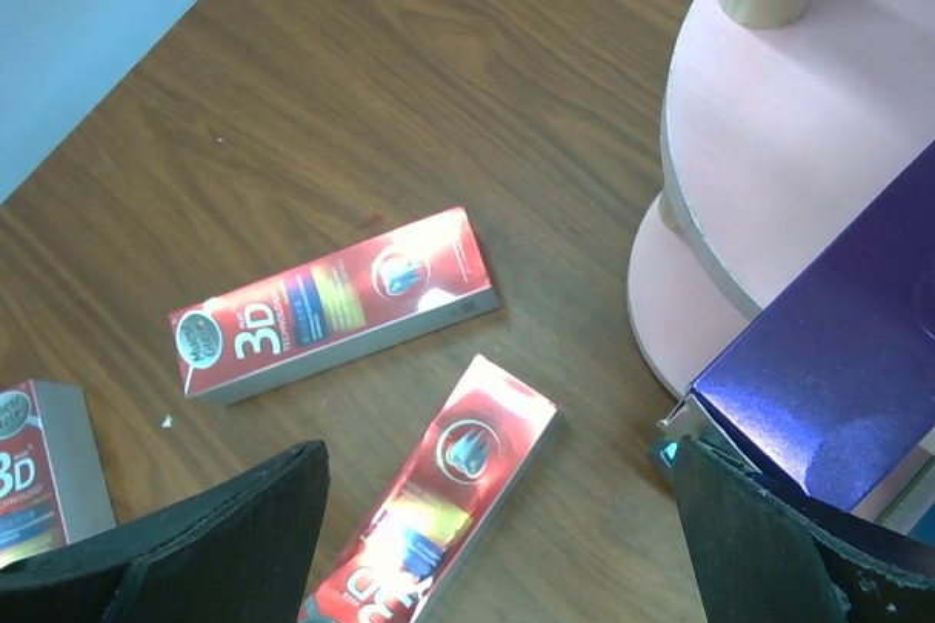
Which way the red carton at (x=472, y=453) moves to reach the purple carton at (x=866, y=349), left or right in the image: right.
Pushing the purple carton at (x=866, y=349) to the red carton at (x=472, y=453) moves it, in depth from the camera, farther
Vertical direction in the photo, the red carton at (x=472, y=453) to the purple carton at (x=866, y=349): up.
